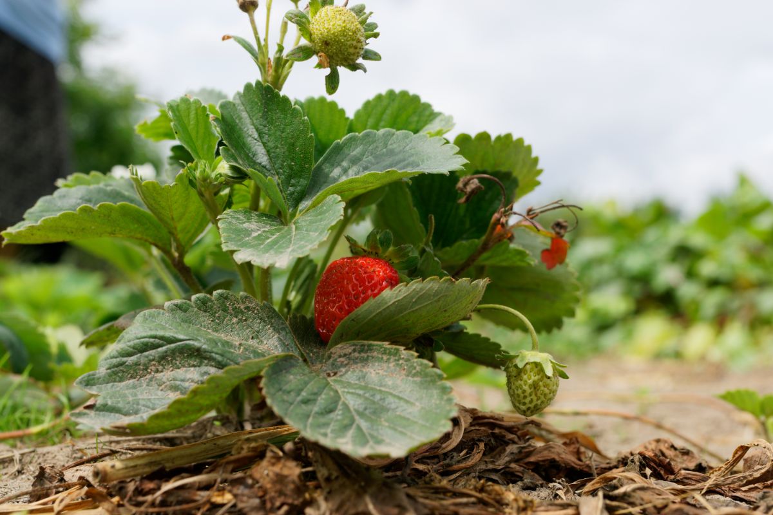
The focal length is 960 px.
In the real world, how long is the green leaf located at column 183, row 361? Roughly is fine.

7 cm.

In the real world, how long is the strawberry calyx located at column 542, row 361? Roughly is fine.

2 cm.

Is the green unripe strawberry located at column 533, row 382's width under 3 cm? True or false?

True.

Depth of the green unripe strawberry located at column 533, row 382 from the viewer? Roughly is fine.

31 cm.

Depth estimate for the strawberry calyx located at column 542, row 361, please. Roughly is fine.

31 cm.

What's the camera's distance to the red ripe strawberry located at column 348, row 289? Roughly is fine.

30 cm.

